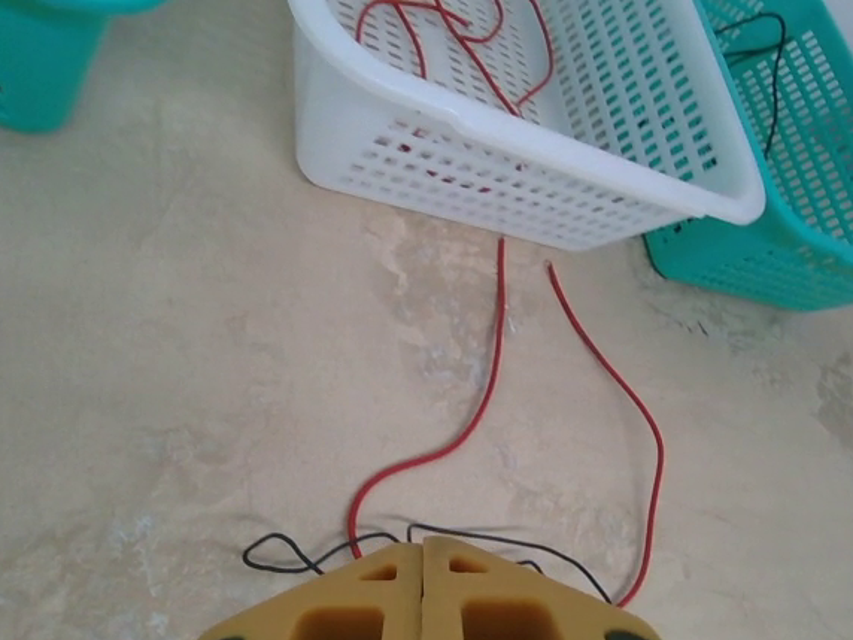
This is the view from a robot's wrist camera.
1. How much should the hand move in the plane at right angles to the fingers to point right at the white basket at (631, 145)?
a) 14cm to the left, then 3cm down b) 14cm to the right, then 3cm up c) 14cm to the right, then 3cm down d) 14cm to the left, then 3cm up
b) 14cm to the right, then 3cm up
2. By how much, and which way, is the teal basket at (819, 249) off to the side of the gripper?
a) 23cm to the right b) 23cm to the left
a) 23cm to the right
3. Project the fingertip-to-white basket at (631, 145) vector onto the approach axis: how long is it?
a) 32cm b) 19cm
a) 32cm
4. After going 10cm forward, am I still short of the teal basket at (819, 249)?
a) Yes b) No
a) Yes
